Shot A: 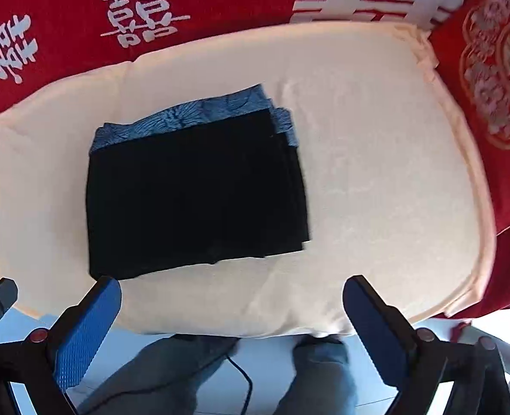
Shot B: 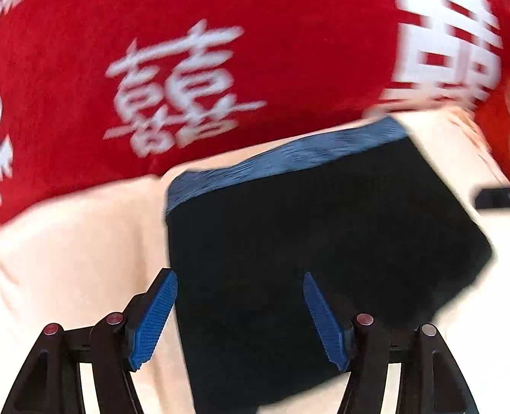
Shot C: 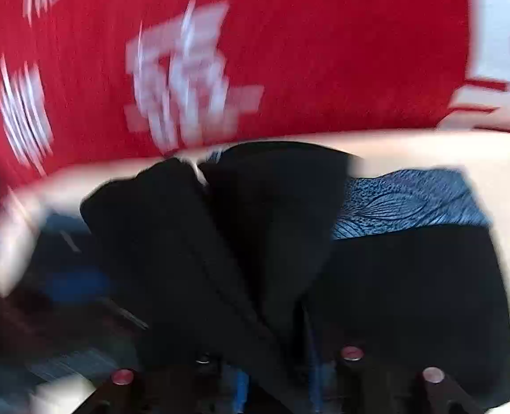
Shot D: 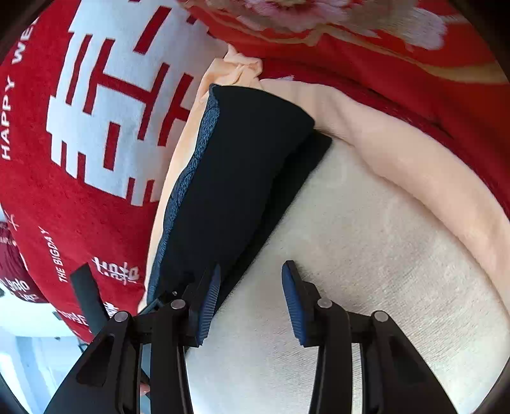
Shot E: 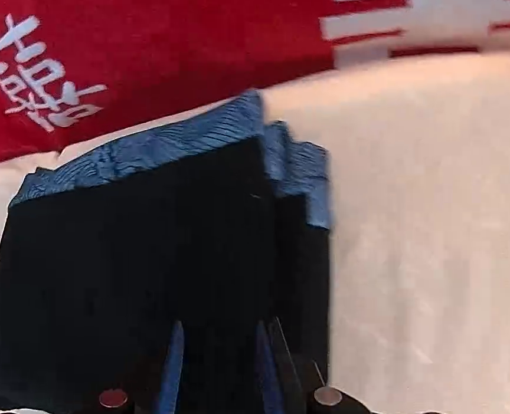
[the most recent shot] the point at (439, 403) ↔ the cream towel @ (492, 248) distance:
3.6in
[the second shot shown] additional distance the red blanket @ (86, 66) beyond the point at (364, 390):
4.6in
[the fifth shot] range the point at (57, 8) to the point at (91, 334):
8.9in
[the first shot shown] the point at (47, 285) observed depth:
14.3in
